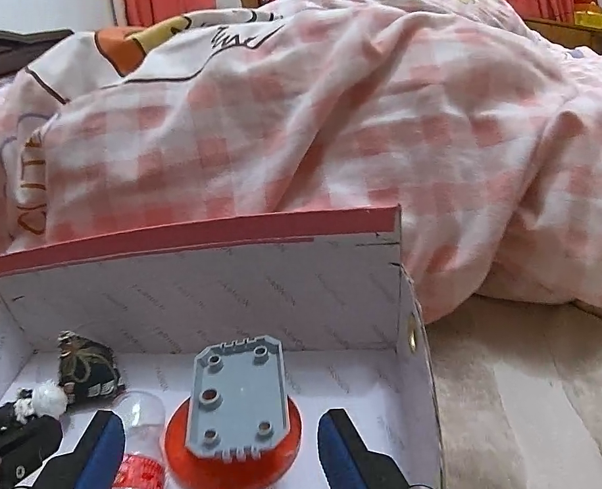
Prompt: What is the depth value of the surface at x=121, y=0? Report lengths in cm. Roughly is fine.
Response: The depth is 198 centimetres.

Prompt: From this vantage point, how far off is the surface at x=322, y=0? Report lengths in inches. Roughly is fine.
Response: Roughly 17 inches.

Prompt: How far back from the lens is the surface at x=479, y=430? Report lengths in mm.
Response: 172 millimetres.

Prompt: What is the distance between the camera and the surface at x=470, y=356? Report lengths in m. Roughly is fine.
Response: Estimated at 0.22 metres.

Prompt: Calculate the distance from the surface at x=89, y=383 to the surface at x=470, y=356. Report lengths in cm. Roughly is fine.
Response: 22 centimetres

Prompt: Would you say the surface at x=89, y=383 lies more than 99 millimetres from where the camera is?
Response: yes

